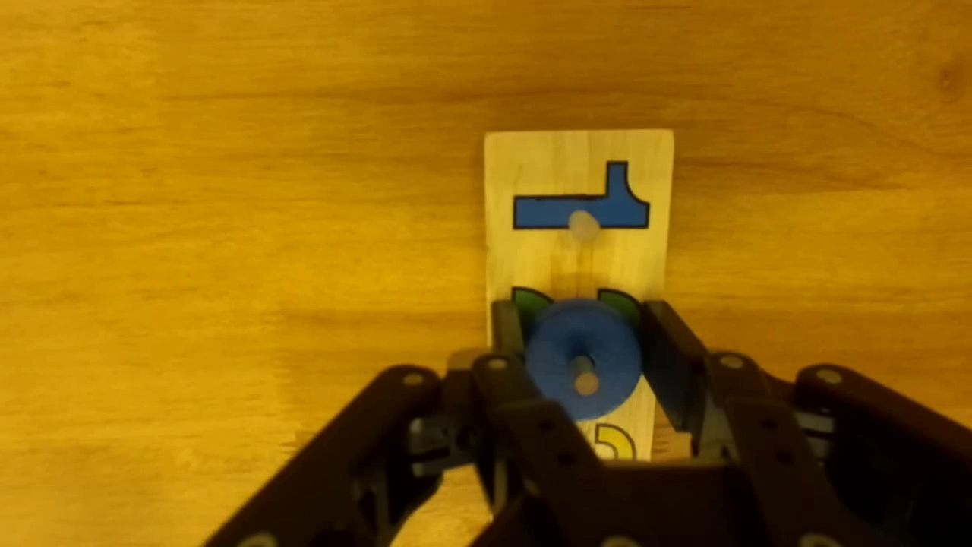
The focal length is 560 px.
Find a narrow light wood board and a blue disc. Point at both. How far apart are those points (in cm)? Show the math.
Narrow light wood board: pixel (531, 263), depth ≈ 16.5 cm
Blue disc: pixel (557, 354), depth ≈ 15.5 cm
Difference across the image ≈ 2.6 cm
Depth difference = 16.5 - 15.5 = 1.0 cm
Distance = sqrt(difference across the image^2 + depth difference^2) = sqrt(2.6^2 + 1.0^2) = 2.8 cm
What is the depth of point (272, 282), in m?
0.179
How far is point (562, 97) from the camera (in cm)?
16.3
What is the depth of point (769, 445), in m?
0.092
